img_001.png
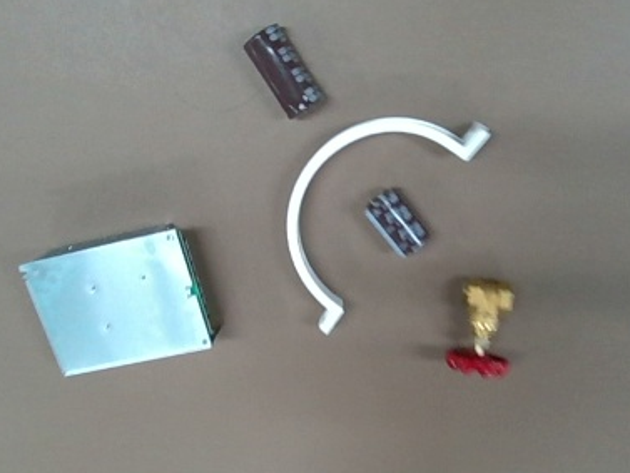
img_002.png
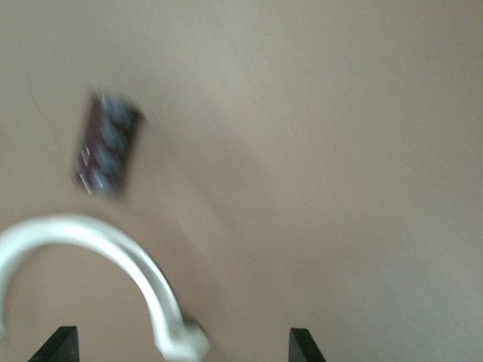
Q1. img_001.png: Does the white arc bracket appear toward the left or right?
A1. Right.

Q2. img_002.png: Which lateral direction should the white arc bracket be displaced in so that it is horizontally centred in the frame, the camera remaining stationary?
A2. Right.

